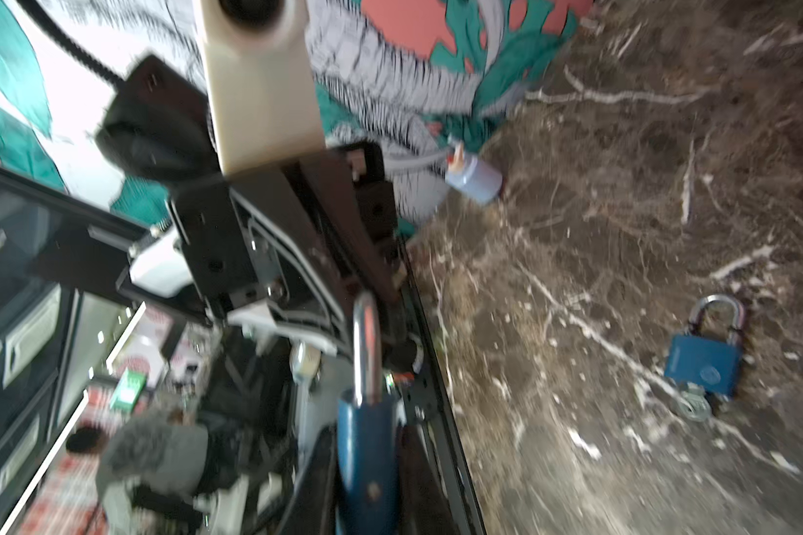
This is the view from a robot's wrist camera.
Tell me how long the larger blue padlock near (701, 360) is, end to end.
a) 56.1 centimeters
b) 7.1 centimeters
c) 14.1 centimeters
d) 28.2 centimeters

b

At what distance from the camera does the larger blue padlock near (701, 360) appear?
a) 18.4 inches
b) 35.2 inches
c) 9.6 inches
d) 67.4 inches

c

